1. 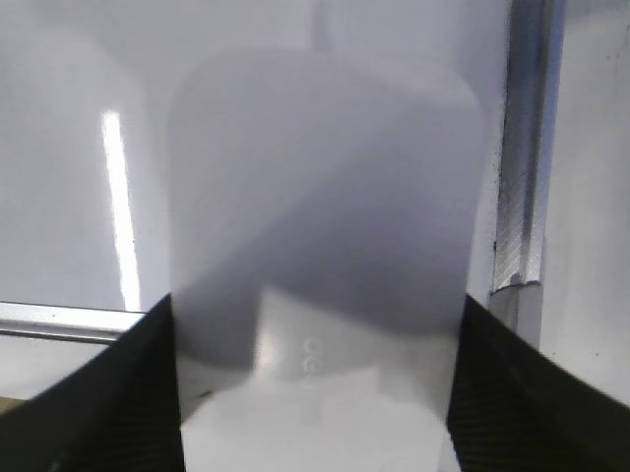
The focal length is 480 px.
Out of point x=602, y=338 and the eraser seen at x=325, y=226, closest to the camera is the eraser seen at x=325, y=226.
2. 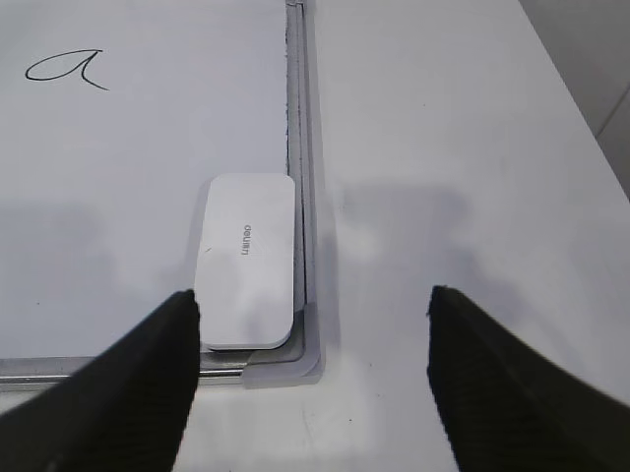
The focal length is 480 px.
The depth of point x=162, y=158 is 15.7 inches.
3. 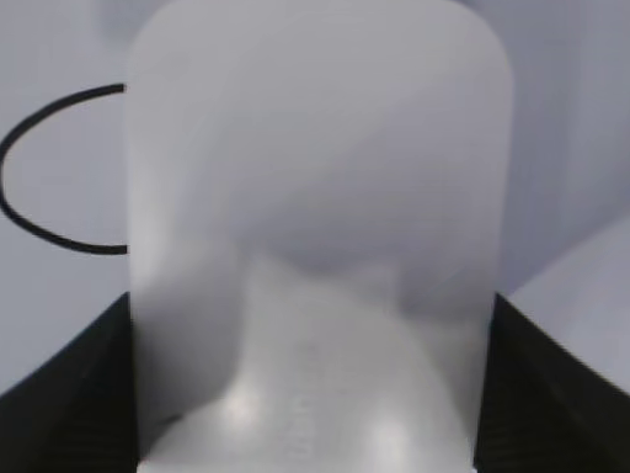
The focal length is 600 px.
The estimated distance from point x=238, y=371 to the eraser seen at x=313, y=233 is 1.1 inches.
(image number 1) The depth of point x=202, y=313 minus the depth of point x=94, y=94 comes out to -4.9 inches.
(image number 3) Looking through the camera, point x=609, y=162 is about 4.9 inches away.
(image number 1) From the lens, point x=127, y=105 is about 8.8 inches away.
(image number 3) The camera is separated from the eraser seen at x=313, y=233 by 4.0 inches.
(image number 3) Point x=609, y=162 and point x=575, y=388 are 2.3 inches apart.
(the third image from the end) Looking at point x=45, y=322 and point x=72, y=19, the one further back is point x=45, y=322.
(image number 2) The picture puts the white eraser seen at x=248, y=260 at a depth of 11.8 inches.
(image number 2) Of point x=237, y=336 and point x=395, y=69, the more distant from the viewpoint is point x=395, y=69.
